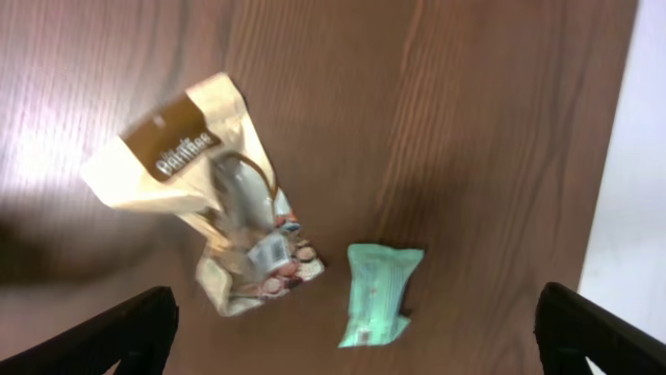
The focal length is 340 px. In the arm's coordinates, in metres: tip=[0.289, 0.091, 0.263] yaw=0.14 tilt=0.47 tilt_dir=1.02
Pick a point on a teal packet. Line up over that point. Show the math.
Teal packet: pixel (382, 265)
Going straight down, the gripper lands at: (254, 195)
Offset right in the picture ≈ 0.133 m
Offset up in the picture ≈ -0.076 m
Picture right, in the arm's axes = (cos(yaw), sin(yaw)) = (cos(0.14), sin(0.14)) = (0.990, 0.140)
Picture up, in the arm's axes = (-sin(yaw), cos(yaw)) = (-0.140, 0.990)
Move = offset right * picture right + offset up * picture up = 0.133 * (0.990, 0.140) + (-0.076) * (-0.140, 0.990) = (0.142, -0.057) m
New position = tip + move = (0.289, 0.091) + (0.142, -0.057) = (0.431, 0.034) m
Length of the move = sqrt(0.142^2 + (-0.057)^2) = 0.153 m
Lined up already (within 0.02 m)? 0.153 >= 0.02, so no
